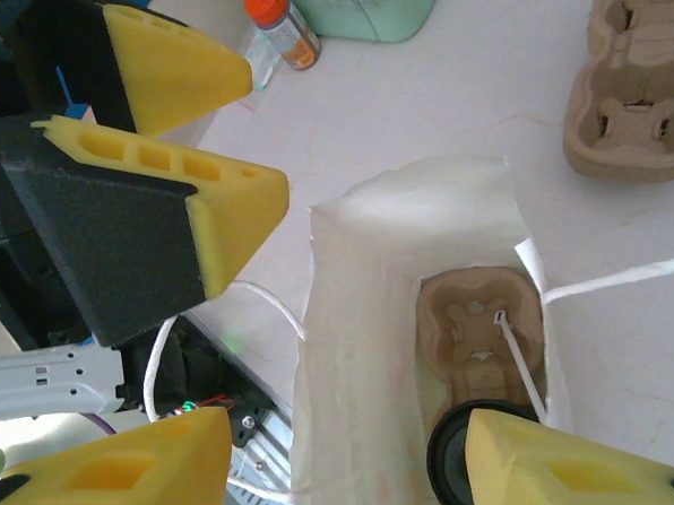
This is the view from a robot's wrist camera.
Depth-wise, along the approach, the brown moulded-pulp carrier at (481,322) lies in front of the fingers by 12 inches.
The left/right displacement of the brown moulded-pulp carrier at (481,322) relative to the tool tip is 5 inches right.
